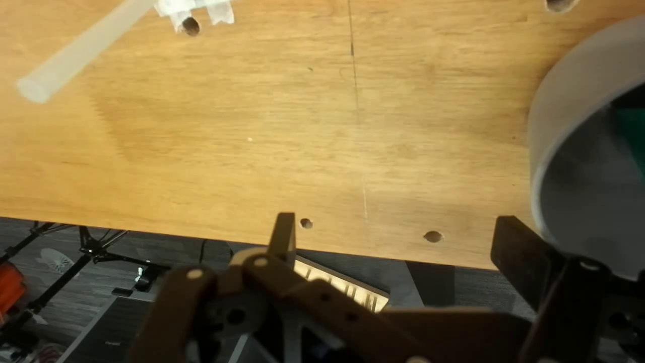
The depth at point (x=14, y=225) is 71 inches.
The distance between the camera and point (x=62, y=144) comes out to 10 inches.
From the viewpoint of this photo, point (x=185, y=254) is 62 inches away.
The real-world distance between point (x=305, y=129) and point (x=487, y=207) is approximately 4 inches.
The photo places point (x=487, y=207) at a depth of 8 inches.
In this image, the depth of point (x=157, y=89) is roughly 8 inches.
